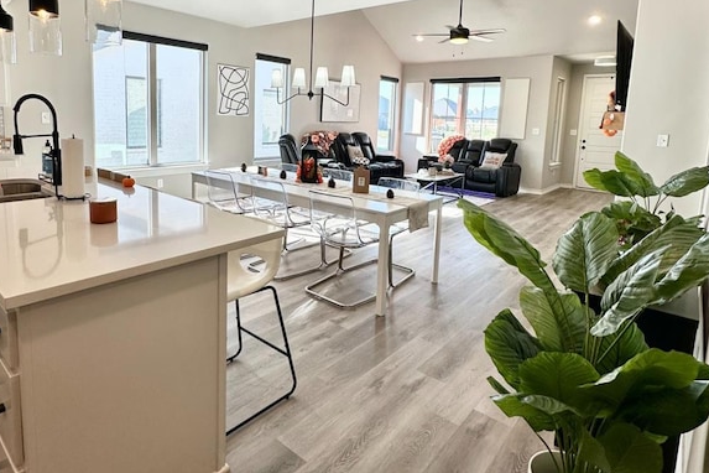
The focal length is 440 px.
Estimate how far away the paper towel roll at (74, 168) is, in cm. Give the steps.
Edge pixels: (73, 136), (73, 200)
True size ~ 29.7 cm
Size in pixels = 200 - 136 = 64 px
Distance = focal length * true size / size in pixels = 440 * 29.7 / 64 = 204.2 cm
